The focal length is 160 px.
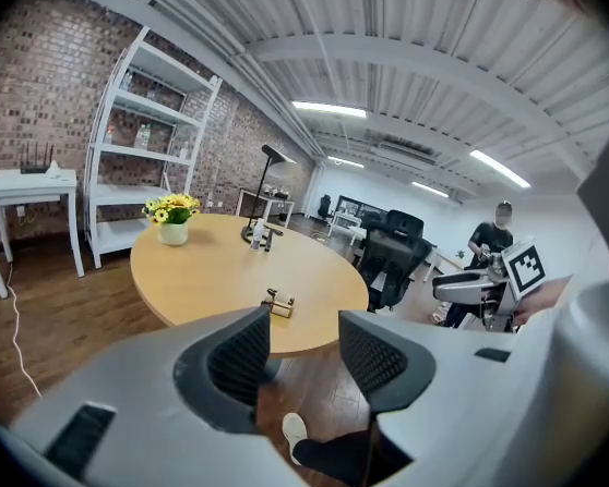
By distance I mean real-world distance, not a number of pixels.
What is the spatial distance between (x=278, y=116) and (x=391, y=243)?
12.168 ft

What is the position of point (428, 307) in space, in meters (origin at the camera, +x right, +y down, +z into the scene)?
(2.029, 1.110, 2.289)

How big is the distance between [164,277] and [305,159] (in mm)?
5616

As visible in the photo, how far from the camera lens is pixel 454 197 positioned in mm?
4072

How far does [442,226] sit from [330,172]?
4.148 m

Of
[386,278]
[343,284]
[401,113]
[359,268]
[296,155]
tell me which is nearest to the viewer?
[343,284]

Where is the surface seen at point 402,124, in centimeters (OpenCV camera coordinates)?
(186.8, -221.1, 236.4)

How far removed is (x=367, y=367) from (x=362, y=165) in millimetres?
5718

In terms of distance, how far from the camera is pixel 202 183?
228.3 cm

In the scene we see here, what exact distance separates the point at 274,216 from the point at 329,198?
1.865m

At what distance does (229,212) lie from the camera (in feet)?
10.300

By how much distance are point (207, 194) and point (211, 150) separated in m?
0.727

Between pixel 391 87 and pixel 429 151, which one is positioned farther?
pixel 429 151

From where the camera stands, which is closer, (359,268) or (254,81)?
(359,268)

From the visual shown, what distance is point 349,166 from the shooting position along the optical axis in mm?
5049

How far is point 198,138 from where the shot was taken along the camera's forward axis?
4.445 ft

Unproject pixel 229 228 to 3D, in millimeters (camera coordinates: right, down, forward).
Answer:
(-407, -78, 847)

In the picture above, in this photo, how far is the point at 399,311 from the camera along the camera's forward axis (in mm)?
2020

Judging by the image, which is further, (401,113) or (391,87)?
(401,113)

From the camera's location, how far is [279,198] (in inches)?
131.16

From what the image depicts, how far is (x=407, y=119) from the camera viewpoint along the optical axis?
2.290m

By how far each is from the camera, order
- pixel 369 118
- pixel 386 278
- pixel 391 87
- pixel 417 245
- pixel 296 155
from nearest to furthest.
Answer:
pixel 417 245
pixel 386 278
pixel 391 87
pixel 369 118
pixel 296 155

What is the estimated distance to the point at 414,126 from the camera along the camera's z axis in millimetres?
2292
